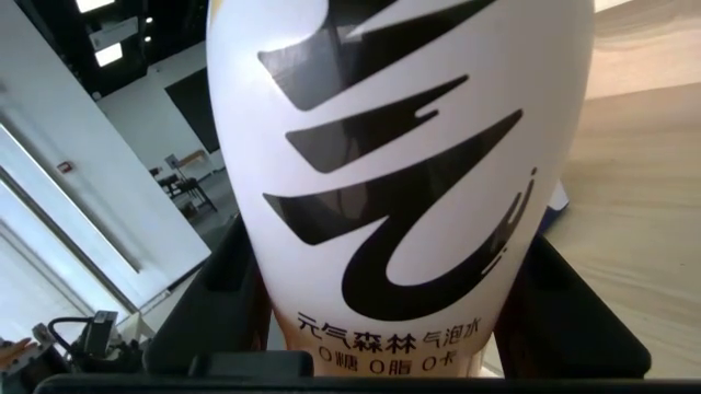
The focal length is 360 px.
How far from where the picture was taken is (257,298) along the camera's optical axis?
8.4 cm

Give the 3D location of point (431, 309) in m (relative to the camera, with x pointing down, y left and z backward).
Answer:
(0.023, -0.016, -0.071)

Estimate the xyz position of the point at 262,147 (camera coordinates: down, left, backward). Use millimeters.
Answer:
(-8, 14, -60)

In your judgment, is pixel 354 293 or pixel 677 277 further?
pixel 677 277

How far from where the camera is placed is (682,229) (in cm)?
31.2

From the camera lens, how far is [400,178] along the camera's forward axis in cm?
5.7

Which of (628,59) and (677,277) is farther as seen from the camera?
(628,59)

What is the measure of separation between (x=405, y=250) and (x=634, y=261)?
0.346 metres

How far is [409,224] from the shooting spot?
61 millimetres

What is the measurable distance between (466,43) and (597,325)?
6.1 centimetres

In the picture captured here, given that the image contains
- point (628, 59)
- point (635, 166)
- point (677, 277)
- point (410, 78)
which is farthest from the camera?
point (628, 59)

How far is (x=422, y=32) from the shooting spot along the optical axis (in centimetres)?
4.9

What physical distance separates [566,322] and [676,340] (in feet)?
0.855

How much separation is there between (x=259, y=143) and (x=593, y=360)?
70mm

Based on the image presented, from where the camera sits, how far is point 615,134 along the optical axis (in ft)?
1.584

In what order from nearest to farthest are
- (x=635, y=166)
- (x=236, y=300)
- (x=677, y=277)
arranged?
(x=236, y=300), (x=677, y=277), (x=635, y=166)

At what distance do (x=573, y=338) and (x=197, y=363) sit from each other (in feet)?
0.227

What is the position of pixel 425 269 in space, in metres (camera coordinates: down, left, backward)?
(0.014, -0.014, -0.066)

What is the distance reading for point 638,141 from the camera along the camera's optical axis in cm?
44.4

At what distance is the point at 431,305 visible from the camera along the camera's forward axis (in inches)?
2.78

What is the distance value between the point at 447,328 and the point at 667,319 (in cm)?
28.5

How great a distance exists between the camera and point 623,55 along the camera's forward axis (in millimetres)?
536

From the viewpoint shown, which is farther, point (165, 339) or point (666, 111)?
point (666, 111)
